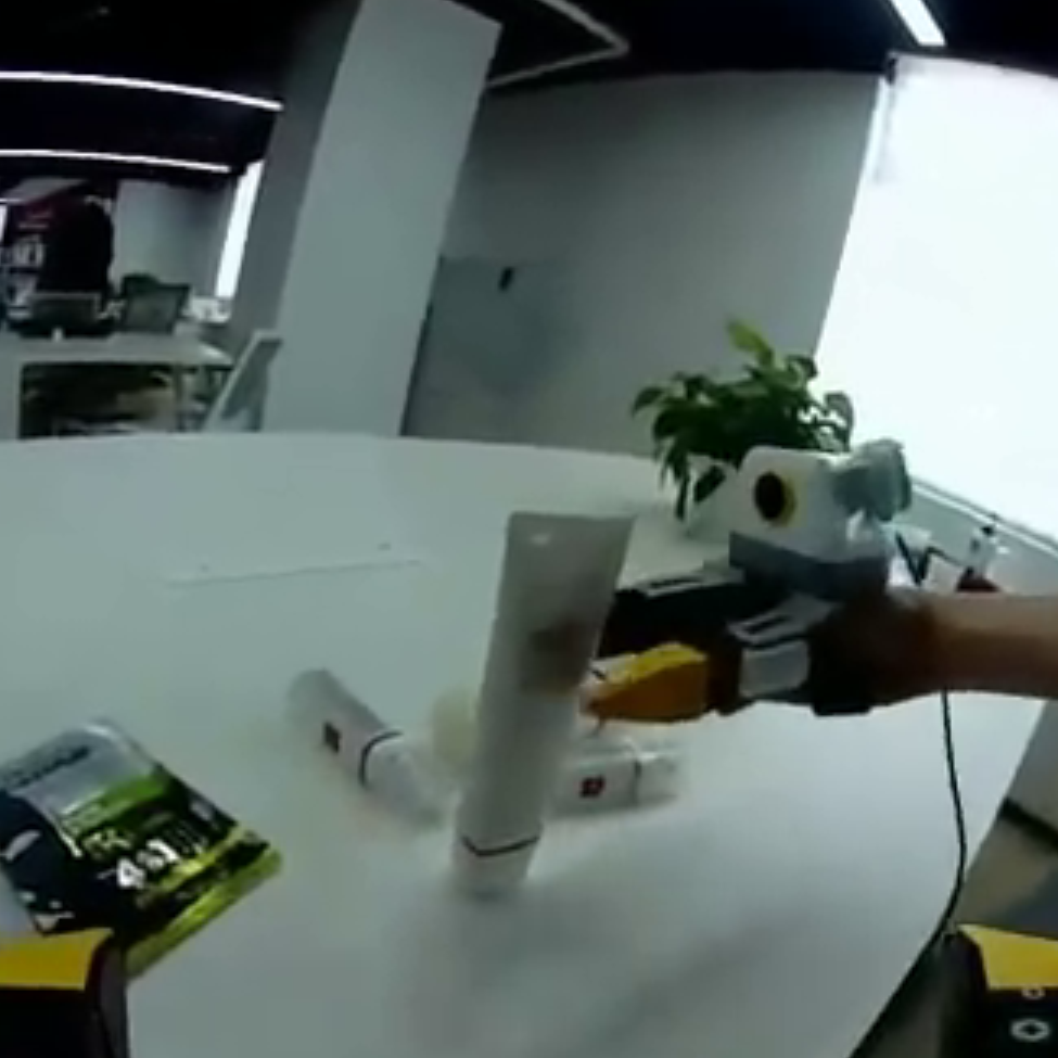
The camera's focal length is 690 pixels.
How wide do my fingers need to spread to hold the tall white tube near x=561, y=574?
[A] 3.9 centimetres [B] 2.4 centimetres [C] 10.3 centimetres [D] 6.4 centimetres
[A] 3.9 centimetres
How far is the tall white tube near x=561, y=574 from me, looking through this camera?
[A] 25.4 centimetres [B] 61.0 centimetres [C] 39.4 centimetres [D] 94.4 centimetres
[A] 25.4 centimetres
Is it the potted plant or the green packet that's closer to the camera?
[A] the potted plant [B] the green packet
[B] the green packet
